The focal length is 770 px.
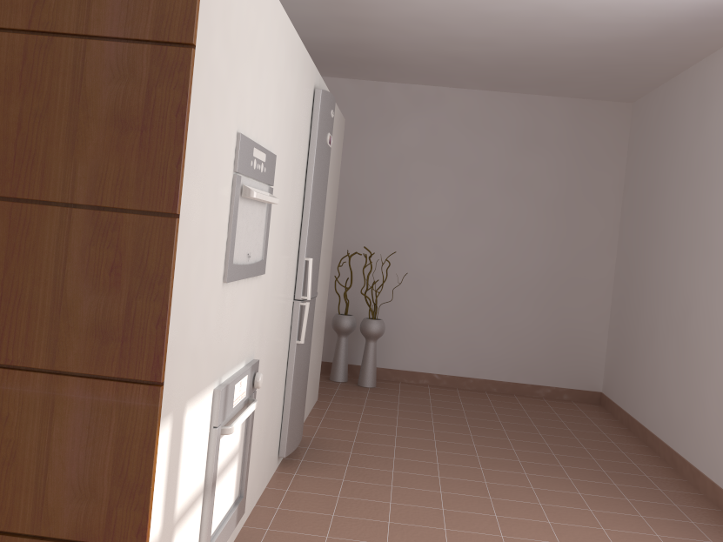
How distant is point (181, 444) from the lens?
2.06 metres

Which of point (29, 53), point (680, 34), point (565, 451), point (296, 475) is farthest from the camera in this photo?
point (565, 451)

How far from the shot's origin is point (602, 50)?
189 inches

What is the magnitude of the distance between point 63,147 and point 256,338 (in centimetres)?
130

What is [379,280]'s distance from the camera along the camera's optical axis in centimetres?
651

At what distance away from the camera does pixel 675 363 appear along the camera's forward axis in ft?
15.7

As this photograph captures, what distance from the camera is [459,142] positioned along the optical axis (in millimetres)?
6421

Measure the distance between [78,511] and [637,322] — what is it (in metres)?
4.64

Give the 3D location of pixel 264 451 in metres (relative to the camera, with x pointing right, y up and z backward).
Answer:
(-0.43, -0.80, -3.42)

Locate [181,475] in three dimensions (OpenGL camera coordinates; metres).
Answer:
(-0.49, -0.55, -2.09)

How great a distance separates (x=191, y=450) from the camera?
2.17m

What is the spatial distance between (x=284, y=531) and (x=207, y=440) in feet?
2.98

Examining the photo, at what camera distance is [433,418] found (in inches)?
208

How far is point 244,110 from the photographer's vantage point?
2363mm

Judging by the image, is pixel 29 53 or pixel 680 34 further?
pixel 680 34

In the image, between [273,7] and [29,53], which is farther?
[273,7]

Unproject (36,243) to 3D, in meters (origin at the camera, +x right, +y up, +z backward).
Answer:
(-0.77, 0.07, -1.83)

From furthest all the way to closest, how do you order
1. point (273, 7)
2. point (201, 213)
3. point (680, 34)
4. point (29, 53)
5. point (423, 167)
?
point (423, 167)
point (680, 34)
point (273, 7)
point (201, 213)
point (29, 53)

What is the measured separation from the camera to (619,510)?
375 cm

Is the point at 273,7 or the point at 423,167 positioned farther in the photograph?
the point at 423,167

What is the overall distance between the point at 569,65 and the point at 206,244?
154 inches

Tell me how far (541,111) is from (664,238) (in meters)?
1.69

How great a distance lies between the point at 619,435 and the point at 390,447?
6.04ft
